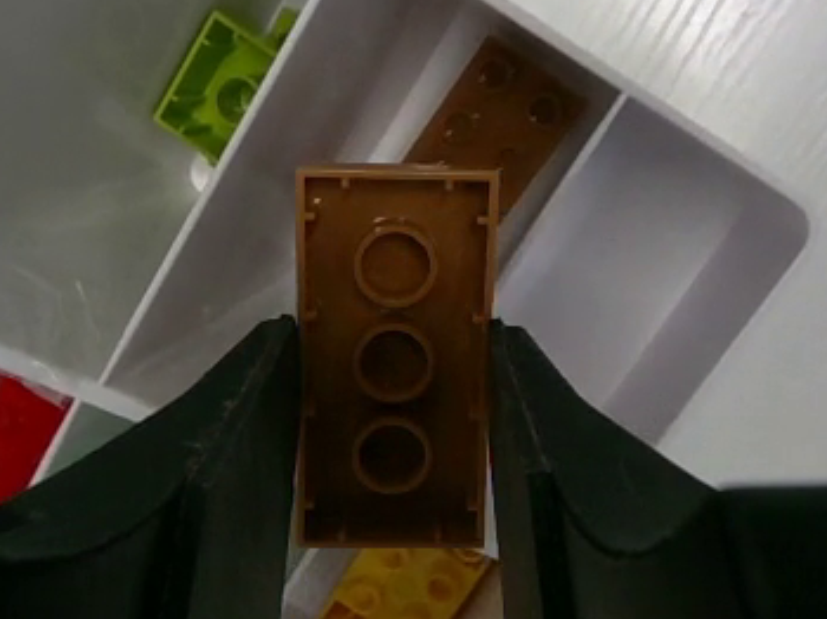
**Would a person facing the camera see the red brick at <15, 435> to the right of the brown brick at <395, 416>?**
yes

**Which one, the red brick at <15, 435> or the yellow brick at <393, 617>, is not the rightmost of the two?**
the red brick

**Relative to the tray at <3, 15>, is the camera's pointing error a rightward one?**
yes

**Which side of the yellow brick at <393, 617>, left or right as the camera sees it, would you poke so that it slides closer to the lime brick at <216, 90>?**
right

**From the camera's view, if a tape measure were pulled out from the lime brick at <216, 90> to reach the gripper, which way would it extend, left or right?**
right

